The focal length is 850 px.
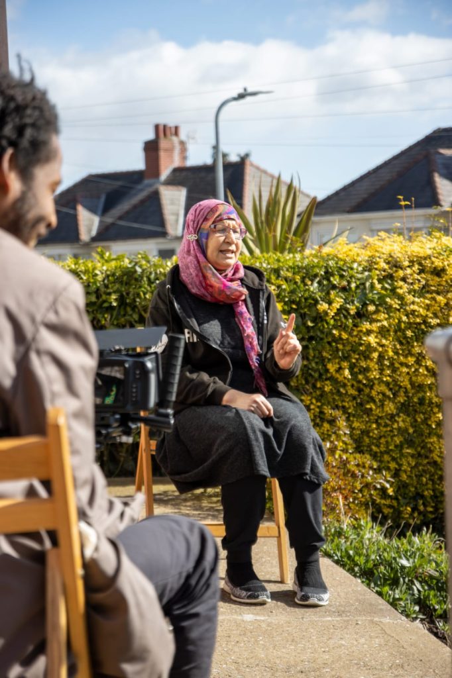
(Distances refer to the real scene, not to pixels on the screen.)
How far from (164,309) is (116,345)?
1612 millimetres

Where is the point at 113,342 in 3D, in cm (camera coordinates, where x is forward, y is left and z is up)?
(249, 33, -1)

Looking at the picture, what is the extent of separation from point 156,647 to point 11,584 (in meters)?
0.34

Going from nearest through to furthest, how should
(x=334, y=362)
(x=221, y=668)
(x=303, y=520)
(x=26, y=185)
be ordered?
1. (x=26, y=185)
2. (x=221, y=668)
3. (x=303, y=520)
4. (x=334, y=362)

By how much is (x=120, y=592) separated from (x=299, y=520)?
2.20 metres

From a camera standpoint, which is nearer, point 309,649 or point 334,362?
point 309,649

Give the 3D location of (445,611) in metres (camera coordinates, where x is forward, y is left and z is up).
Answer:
(4.16, -1.07, -1.33)

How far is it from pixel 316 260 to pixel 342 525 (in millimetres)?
1811

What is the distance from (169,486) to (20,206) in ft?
16.1

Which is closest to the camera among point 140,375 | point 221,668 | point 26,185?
point 26,185

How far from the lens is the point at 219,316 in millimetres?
4203

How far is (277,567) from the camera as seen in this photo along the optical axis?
14.2 ft

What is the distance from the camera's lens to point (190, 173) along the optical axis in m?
40.5

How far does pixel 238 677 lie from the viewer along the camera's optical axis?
3.03 meters

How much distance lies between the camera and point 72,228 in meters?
39.4

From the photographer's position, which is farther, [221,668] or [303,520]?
[303,520]

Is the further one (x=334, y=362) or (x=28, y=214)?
(x=334, y=362)

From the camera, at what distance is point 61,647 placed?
5.24 feet

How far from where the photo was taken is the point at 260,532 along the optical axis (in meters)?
4.03

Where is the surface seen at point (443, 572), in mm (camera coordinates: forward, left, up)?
(4477, -1141, -1228)

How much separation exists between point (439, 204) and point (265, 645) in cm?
2526

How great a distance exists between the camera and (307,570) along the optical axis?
12.4ft

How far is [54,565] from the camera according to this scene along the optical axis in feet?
5.24
